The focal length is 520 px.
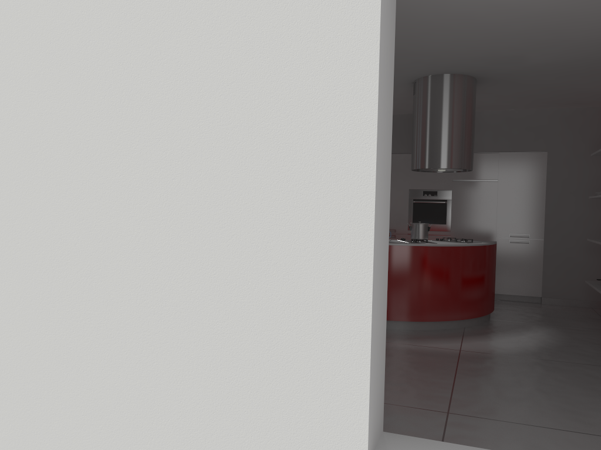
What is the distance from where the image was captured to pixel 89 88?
2.26 meters

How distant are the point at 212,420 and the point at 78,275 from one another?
0.87 metres

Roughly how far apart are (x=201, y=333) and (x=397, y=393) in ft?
6.05

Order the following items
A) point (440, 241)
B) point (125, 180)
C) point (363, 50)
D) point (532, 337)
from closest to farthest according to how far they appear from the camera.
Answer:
point (363, 50), point (125, 180), point (532, 337), point (440, 241)

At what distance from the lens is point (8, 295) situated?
2448 millimetres

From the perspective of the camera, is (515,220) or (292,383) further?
(515,220)

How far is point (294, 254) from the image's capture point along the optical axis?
196cm

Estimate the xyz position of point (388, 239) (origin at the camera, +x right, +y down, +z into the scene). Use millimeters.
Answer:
(357, 59, 2119)

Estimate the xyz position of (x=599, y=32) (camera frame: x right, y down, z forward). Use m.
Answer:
(2.26, -1.46, 3.94)

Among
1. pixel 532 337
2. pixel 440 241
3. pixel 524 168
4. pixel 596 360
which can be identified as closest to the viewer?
pixel 596 360

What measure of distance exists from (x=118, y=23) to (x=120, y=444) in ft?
5.93

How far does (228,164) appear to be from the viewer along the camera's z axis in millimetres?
2041

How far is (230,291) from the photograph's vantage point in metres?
2.05

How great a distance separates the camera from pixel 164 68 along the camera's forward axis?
2.13 m

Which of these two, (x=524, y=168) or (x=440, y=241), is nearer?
(x=440, y=241)

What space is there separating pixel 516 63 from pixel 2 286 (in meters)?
4.52

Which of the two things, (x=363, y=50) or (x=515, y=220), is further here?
(x=515, y=220)

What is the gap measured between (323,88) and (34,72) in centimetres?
138

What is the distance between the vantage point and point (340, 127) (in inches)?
74.2

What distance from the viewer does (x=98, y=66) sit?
224cm

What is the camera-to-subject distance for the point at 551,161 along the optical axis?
6883 mm

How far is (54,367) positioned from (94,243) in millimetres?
618

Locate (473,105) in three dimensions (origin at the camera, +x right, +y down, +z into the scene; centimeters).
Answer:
(179, -123, 537)
